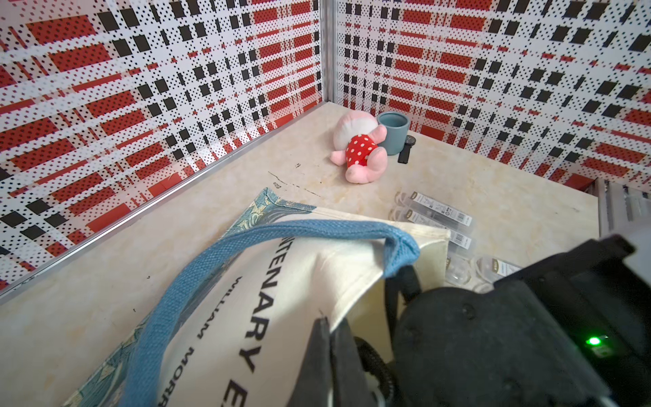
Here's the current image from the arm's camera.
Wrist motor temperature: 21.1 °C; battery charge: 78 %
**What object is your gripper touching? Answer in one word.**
Bag

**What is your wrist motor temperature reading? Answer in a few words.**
21.1 °C

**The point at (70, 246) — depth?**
43.0 cm

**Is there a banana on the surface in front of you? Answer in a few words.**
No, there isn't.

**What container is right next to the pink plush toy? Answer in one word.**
Cup

